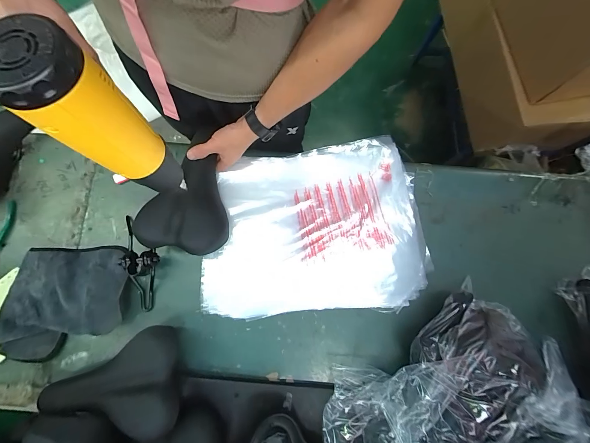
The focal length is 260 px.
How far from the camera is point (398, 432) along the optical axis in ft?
1.229

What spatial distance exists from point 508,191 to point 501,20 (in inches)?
23.69

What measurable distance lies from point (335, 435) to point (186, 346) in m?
0.306

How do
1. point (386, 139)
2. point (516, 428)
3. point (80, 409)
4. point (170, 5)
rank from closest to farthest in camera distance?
point (170, 5) < point (516, 428) < point (80, 409) < point (386, 139)

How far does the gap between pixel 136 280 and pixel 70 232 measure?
17.4cm

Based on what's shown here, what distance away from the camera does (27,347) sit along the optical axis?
0.469 metres

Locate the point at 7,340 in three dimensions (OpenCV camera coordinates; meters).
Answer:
(-0.517, 0.213, 0.469)

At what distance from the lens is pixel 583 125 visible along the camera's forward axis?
69.9 centimetres

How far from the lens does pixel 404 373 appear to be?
394 mm

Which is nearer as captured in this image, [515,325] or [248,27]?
[248,27]

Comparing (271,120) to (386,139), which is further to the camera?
(386,139)

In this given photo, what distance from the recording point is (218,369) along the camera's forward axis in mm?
485

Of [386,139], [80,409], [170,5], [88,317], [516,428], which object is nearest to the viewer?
[170,5]

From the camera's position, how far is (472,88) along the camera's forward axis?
2.874 feet

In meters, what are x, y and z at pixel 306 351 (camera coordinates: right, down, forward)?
(0.021, 0.248, 0.498)

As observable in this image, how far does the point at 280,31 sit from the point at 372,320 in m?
0.504

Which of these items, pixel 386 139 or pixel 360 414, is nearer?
pixel 360 414

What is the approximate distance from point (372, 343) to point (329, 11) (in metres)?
0.528

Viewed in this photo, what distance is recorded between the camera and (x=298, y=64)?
1.153 feet

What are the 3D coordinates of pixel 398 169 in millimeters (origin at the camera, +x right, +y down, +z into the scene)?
(218, -109, 552)

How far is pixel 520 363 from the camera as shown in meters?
0.363

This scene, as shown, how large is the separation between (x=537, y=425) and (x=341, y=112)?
1.445 meters

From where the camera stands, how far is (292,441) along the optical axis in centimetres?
41.6
